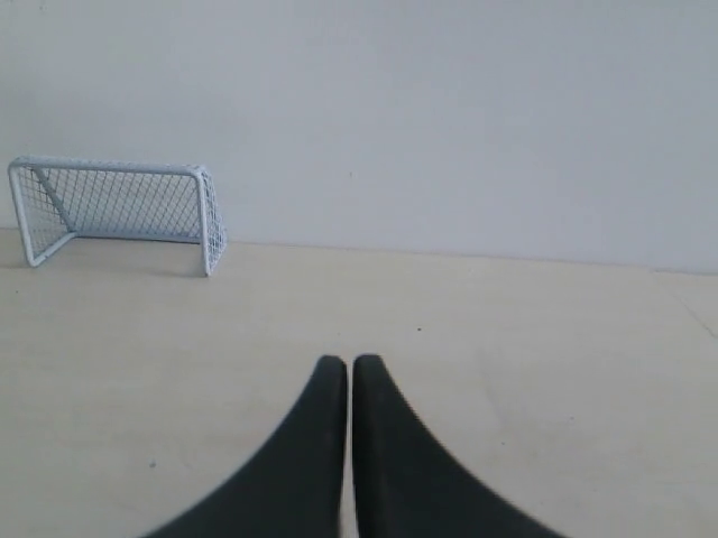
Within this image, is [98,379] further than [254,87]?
No

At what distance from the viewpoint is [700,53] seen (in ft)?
1.886

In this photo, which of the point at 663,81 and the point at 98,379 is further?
the point at 663,81

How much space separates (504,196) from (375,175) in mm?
156

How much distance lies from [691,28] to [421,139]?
0.291 metres

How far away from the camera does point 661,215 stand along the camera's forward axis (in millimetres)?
663

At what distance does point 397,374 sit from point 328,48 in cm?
34.3

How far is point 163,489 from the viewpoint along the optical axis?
1.204 ft

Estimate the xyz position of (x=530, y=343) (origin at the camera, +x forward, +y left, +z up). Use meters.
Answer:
(0.536, -0.167, -0.095)

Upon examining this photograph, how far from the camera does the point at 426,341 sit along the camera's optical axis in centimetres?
53.1

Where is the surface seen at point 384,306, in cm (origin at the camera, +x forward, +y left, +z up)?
(58.4, -2.9, -6.5)

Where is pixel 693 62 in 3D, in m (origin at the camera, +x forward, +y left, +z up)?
(0.579, -0.350, 0.190)

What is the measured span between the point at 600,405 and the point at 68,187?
604 mm

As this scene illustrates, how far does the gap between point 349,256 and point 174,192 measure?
0.222 meters

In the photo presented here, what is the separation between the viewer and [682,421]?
449 millimetres

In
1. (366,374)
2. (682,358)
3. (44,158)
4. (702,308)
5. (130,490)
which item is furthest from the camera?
(702,308)

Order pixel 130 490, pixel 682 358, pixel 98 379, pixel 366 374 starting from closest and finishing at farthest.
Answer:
pixel 366 374 → pixel 130 490 → pixel 98 379 → pixel 682 358

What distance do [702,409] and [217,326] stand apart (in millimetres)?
433

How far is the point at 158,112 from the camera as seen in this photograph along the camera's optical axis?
62.7 cm

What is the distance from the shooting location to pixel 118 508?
0.353 metres

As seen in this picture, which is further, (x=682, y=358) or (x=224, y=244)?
(x=224, y=244)

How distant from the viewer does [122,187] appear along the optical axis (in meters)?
0.656

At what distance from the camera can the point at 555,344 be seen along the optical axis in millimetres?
538
